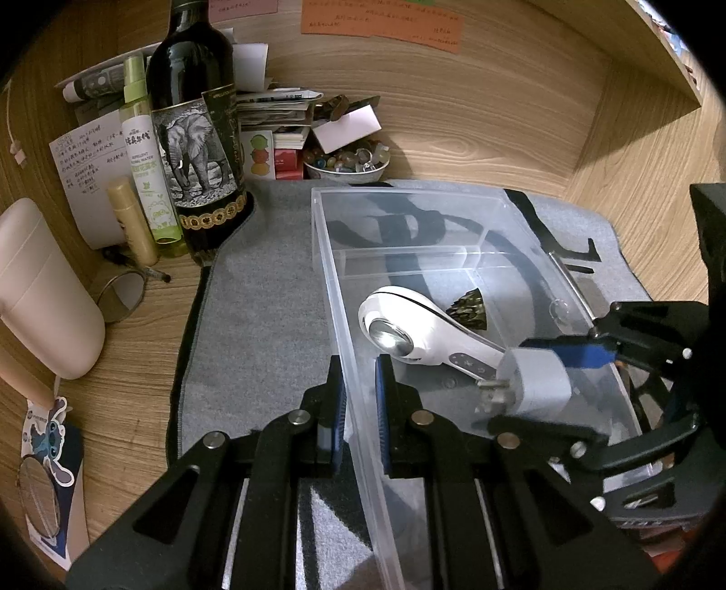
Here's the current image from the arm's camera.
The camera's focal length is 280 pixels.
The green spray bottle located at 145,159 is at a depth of 16.5cm.
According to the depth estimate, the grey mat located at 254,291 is 21.5cm from the camera.
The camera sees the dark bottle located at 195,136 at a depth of 14.5cm.
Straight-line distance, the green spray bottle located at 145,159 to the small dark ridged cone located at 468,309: 29.6cm.
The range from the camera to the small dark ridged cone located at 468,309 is 19.5cm.
